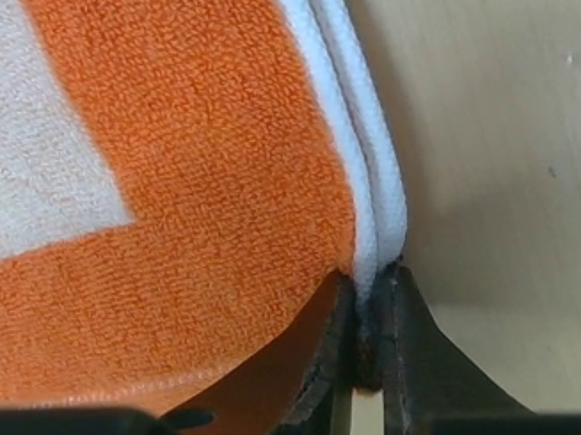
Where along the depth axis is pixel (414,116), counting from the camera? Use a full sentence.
Measured from the camera, pixel (414,116) is 130 mm away.
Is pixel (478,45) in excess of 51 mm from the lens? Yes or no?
Yes
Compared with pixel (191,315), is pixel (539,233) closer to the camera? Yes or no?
Yes
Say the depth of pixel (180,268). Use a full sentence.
The camera is separated from pixel (180,268) by 158 mm.
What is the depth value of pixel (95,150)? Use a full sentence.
The camera is separated from pixel (95,150) by 150 mm.
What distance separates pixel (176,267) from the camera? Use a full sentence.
The estimated depth of pixel (176,267) from the camera is 158 mm.
